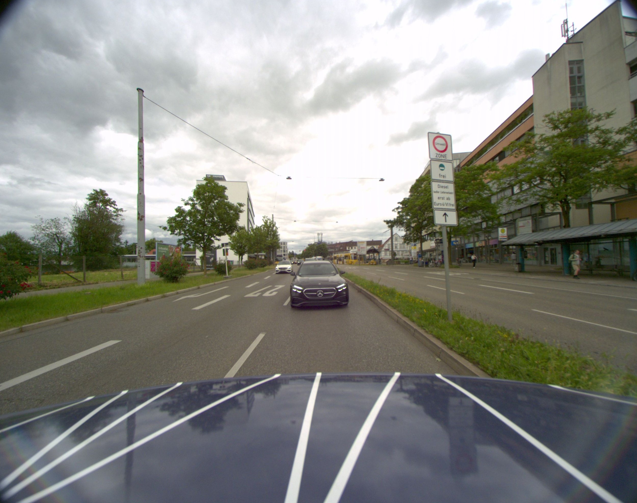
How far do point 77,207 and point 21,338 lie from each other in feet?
153

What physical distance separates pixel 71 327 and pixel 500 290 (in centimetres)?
1752

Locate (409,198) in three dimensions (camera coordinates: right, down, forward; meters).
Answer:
(14.03, -7.98, 35.70)

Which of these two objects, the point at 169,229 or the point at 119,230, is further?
the point at 119,230

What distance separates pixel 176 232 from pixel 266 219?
2752cm

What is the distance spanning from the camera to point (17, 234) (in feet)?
102

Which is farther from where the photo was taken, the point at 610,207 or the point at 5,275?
the point at 610,207

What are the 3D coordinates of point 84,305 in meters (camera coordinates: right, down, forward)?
(-8.15, 1.87, 8.10)

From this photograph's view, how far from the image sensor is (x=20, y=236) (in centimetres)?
3111

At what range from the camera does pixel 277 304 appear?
28.9 feet

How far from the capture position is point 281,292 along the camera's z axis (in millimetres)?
11837

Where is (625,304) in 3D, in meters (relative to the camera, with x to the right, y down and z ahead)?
(11.71, 2.04, 8.75)

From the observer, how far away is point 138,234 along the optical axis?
12869 mm

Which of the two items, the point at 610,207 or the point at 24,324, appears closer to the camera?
the point at 24,324

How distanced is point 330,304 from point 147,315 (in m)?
6.11

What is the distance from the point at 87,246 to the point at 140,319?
44663 millimetres

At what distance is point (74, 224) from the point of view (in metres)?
36.5

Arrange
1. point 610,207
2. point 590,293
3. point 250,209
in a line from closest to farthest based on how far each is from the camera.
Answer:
point 590,293 < point 610,207 < point 250,209

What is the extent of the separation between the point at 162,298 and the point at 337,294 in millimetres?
8165

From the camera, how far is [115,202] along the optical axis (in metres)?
44.0

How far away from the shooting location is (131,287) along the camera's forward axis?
44.1ft

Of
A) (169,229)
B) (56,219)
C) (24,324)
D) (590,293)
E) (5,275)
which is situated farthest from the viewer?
(56,219)

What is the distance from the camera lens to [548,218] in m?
27.8
